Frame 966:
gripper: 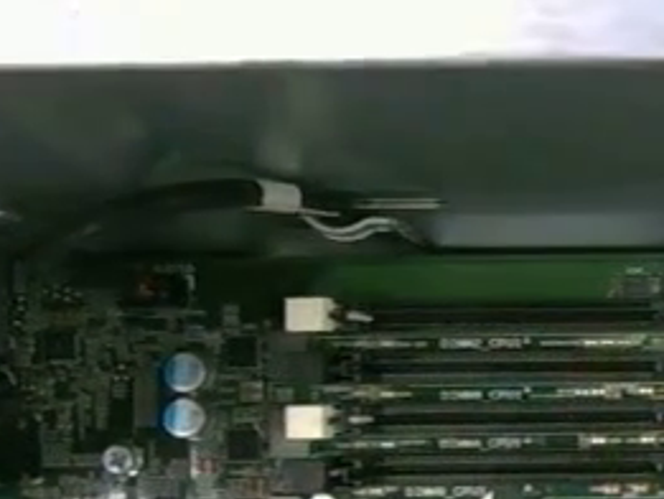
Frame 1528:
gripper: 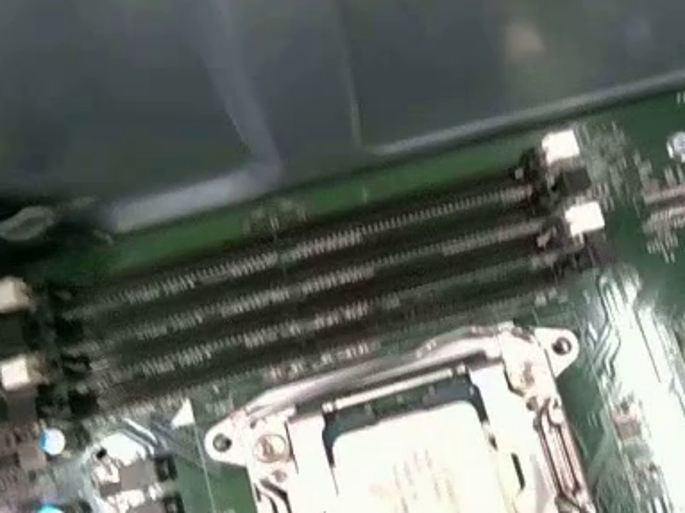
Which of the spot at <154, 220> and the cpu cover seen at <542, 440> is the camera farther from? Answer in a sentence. The spot at <154, 220> is farther.
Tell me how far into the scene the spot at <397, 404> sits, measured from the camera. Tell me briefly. 18.1 cm from the camera.
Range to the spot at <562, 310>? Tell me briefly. About 19.1 cm.
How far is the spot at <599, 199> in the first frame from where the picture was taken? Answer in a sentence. I'd estimate 16.9 cm.
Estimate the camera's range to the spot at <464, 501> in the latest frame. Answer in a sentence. The spot at <464, 501> in the latest frame sits about 17.2 cm away.
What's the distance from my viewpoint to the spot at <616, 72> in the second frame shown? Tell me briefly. About 19.0 cm from the camera.
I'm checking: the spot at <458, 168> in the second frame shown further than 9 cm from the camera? yep
